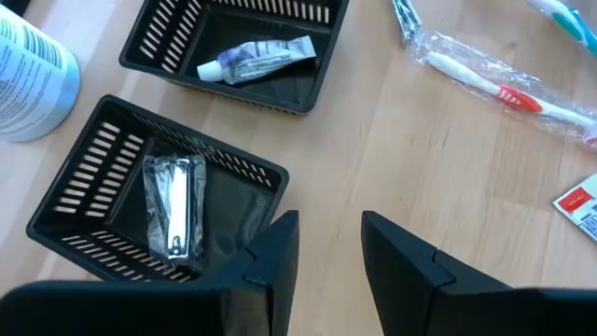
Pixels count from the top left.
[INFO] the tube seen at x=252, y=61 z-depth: 0.251 meters
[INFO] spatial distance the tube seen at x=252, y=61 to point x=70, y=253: 0.192 meters
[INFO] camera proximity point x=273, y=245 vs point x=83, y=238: Point x=273, y=245
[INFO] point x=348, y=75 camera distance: 0.257 meters
